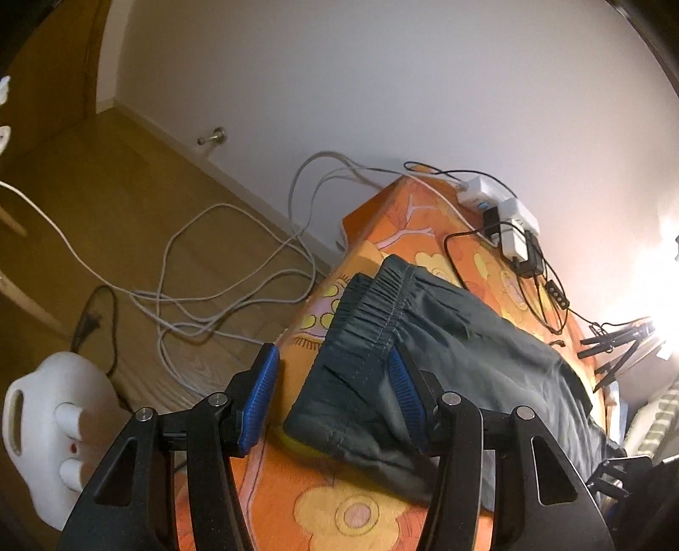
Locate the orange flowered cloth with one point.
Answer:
(339,509)

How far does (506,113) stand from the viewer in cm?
27.2

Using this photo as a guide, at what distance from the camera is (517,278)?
0.974 ft

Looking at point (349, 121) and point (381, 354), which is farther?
point (349, 121)

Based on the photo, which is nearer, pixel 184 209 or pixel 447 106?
pixel 447 106

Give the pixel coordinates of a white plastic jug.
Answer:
(55, 432)

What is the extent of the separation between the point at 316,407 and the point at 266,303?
0.423 meters

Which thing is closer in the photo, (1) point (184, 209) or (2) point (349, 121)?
(2) point (349, 121)

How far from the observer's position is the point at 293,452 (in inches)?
3.88

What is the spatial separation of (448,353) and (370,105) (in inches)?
16.01

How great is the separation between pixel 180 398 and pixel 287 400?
1.137 ft

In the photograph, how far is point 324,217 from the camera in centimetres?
56.1

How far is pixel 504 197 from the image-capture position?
1.007 ft

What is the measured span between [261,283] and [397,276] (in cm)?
41.2

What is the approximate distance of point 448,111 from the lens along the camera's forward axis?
317 millimetres

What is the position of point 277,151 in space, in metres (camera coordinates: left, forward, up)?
(0.124, 0.498, 0.273)

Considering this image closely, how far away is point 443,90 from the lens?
0.977ft

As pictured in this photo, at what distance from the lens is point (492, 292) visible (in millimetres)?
248

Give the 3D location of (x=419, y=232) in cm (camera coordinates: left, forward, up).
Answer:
(-8.5, 24.7, 4.7)
